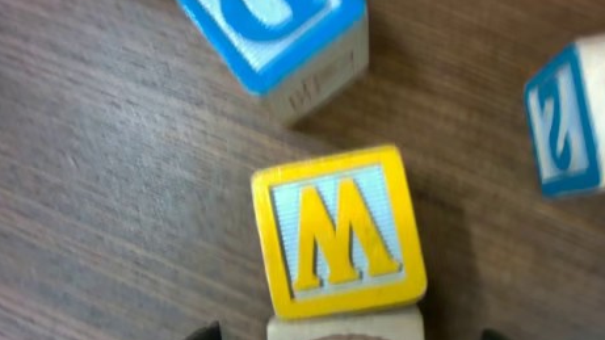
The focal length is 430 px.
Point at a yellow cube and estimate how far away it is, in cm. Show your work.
Location: (336, 226)
Edge pixels: (324, 158), (352, 310)
Size in the image = sqrt((352 - 324)**2 + (310 - 158)**2) = 155 px
Physical size ~ 2.9 cm
Distance from the camera = focal length * physical size / size in the image = 430 * 2.9 / 155 = 8.0 cm
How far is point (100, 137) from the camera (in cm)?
11.7
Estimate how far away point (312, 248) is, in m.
0.081
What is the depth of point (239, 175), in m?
0.114
